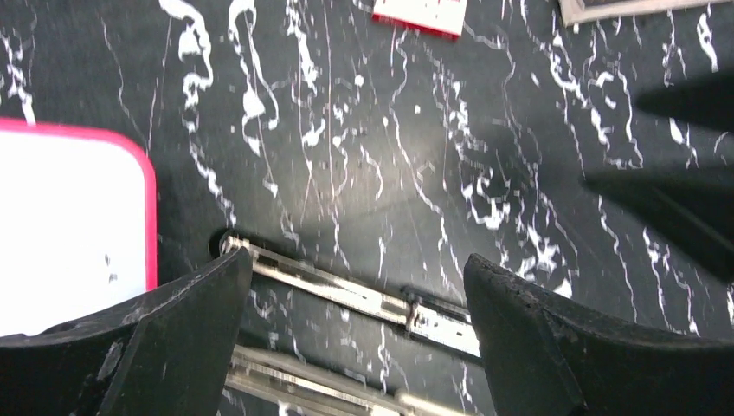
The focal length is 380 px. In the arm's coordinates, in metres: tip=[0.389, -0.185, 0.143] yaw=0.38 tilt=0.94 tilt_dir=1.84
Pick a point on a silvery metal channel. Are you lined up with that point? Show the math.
Silvery metal channel: pixel (427, 321)
Going straight down, the gripper lands at: (329, 245)
Error right in the picture ≈ 0.064 m
Error up in the picture ≈ -0.050 m
Picture right, in the arm's axes = (cos(yaw), sin(yaw)) = (cos(0.38), sin(0.38)) = (0.929, 0.371)
Picture up, in the arm's axes = (-sin(yaw), cos(yaw)) = (-0.371, 0.929)
Move = error right × picture right + error up × picture up = 0.064 × (0.929, 0.371) + (-0.050) × (-0.371, 0.929) = (0.078, -0.023) m
Goal = tip + move = (0.389, -0.185) + (0.078, -0.023) = (0.467, -0.208) m
Distance to move = √(0.078² + (-0.023)²) = 0.081 m
Lined up (within 0.02 m)? 0.081 ≥ 0.02, so no
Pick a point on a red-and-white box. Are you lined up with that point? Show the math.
Red-and-white box: pixel (434, 16)
Going straight down, the gripper lands at: (329, 245)
Error right in the picture ≈ 0.076 m
Error up in the picture ≈ 0.171 m
Picture right, in the arm's axes = (cos(yaw), sin(yaw)) = (cos(0.38), sin(0.38)) = (0.929, 0.371)
Picture up, in the arm's axes = (-sin(yaw), cos(yaw)) = (-0.371, 0.929)
Move = error right × picture right + error up × picture up = 0.076 × (0.929, 0.371) + 0.171 × (-0.371, 0.929) = (0.007, 0.187) m
Goal = tip + move = (0.389, -0.185) + (0.007, 0.187) = (0.396, 0.002) m
Distance to move = √(0.007² + 0.187²) = 0.187 m
Lined up (within 0.02 m)? 0.187 ≥ 0.02, so no
